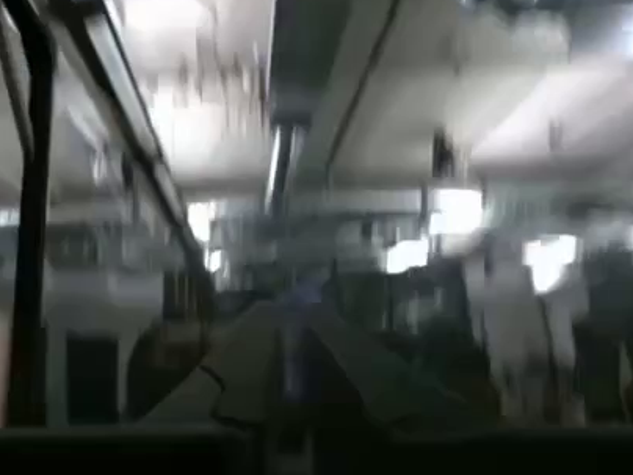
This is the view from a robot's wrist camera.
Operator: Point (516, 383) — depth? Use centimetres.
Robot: About 486.4 centimetres from the camera.
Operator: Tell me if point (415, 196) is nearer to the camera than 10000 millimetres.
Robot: yes
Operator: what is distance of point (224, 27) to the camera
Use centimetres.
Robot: It's roughly 280.5 centimetres from the lens.
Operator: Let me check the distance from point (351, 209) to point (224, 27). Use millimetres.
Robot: Looks like 2361 millimetres.
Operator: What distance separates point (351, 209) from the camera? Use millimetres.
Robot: 4814 millimetres or so.
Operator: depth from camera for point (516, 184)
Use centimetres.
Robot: Looks like 489.3 centimetres.
